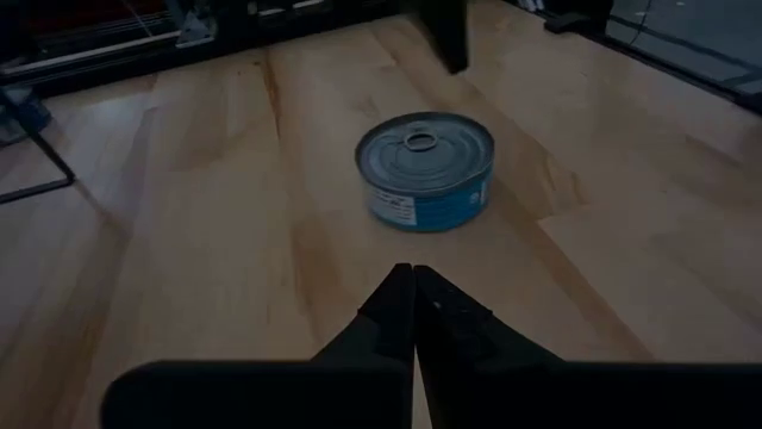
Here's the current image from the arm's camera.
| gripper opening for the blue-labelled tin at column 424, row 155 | 7.4 cm |
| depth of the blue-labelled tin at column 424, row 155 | 22.7 cm |
